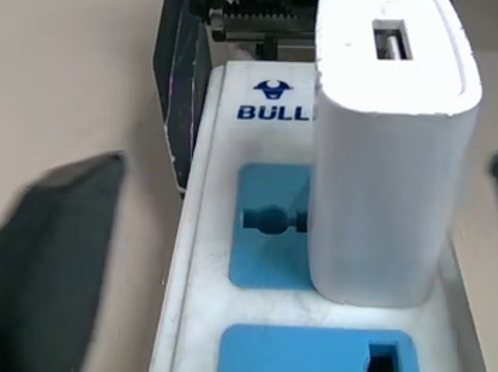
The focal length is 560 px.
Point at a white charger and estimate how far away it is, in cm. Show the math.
Position in the image: (399, 90)
Edge pixels: (315, 142), (465, 147)
Apparent size = sqrt((465 - 315)^2 + (147 - 142)^2) = 150 px
Actual size: about 2.4 cm
Depth = focal length * actual size / apparent size = 560 * 2.4 / 150 = 9.0 cm
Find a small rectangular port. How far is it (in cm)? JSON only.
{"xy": [390, 38], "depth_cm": 10.5}
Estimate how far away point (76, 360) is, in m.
0.081
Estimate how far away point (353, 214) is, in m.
0.097
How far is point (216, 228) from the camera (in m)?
0.127
